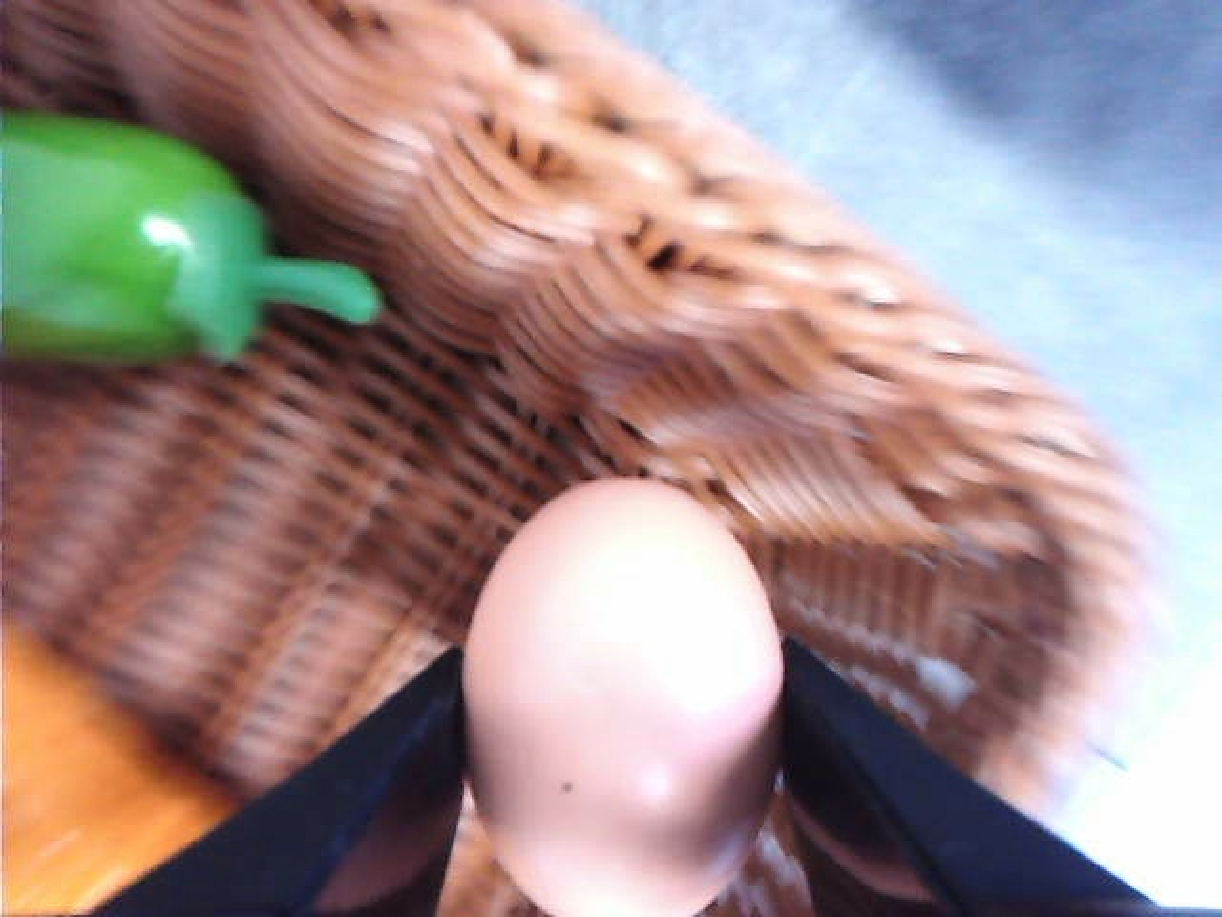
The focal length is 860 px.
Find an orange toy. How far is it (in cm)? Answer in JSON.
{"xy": [67, 812], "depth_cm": 11.5}
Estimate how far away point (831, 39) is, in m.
0.156
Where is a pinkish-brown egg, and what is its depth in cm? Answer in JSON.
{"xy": [621, 690], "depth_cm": 8.8}
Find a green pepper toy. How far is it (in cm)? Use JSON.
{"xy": [134, 268], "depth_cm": 10.4}
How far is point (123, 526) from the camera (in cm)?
14.4
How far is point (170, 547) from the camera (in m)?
0.146
